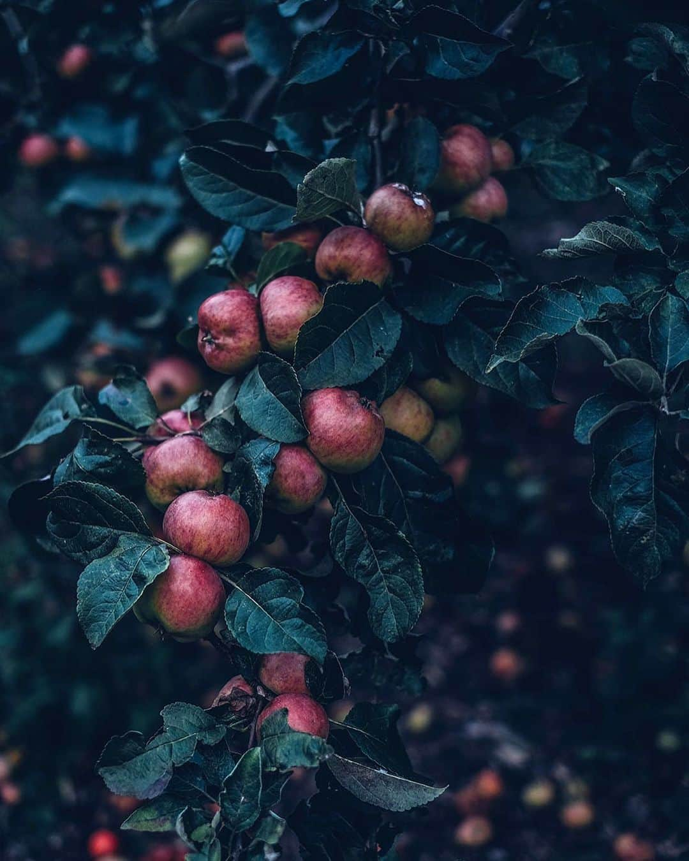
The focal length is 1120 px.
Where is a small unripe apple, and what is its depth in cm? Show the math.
Pixel: (182, 599)
Endpoints: (148, 624), (217, 575)
Size in the image = sqrt((217 - 148)^2 + (624 - 575)^2) = 85 px
Actual size: about 5.4 cm
Distance from the camera = focal length * actual size / size in the image = 1120 * 5.4 / 85 = 71.2 cm
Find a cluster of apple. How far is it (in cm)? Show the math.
Pixel: (473, 173)
Endpoints: (465, 123), (480, 220)
Size in the image = sqrt((480 - 465)^2 + (220 - 123)^2) = 98 px
Actual size: about 7.5 cm
Distance from the camera = focal length * actual size / size in the image = 1120 * 7.5 / 98 = 85.7 cm
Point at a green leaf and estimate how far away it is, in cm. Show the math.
Pixel: (380, 568)
Endpoints: (340, 496), (409, 630)
Size in the image = sqrt((409 - 340)^2 + (630 - 496)^2) = 151 px
Actual size: about 10.1 cm
Distance from the camera = focal length * actual size / size in the image = 1120 * 10.1 / 151 = 74.9 cm
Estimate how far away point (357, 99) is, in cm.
83.3
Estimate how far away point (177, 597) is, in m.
0.71
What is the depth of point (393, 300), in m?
0.81
